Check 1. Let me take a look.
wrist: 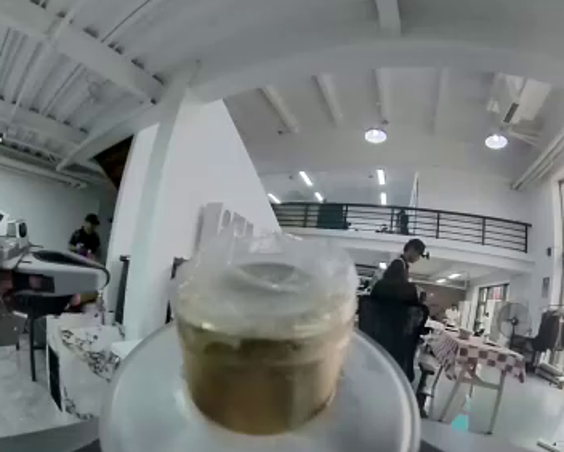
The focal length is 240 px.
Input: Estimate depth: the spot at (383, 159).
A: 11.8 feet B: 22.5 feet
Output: B
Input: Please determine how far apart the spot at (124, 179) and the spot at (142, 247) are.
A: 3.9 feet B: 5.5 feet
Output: A
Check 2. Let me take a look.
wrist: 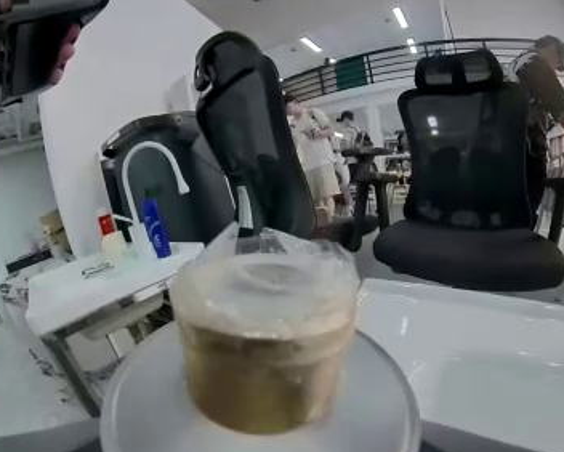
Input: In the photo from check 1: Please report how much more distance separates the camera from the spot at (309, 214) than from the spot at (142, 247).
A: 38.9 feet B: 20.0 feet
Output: B
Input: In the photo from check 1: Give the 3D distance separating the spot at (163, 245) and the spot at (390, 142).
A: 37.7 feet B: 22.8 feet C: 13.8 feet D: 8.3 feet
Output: B
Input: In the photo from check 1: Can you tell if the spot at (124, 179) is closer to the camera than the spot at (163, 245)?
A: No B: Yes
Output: A
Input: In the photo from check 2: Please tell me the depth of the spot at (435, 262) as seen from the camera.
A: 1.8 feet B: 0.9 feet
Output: A
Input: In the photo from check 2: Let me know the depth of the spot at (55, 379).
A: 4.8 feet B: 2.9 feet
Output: B
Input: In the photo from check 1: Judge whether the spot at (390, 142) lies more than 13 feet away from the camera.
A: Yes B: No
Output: A
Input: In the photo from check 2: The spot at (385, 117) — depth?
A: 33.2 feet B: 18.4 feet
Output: B
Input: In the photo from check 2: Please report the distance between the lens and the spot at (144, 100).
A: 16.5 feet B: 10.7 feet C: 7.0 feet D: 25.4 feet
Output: C
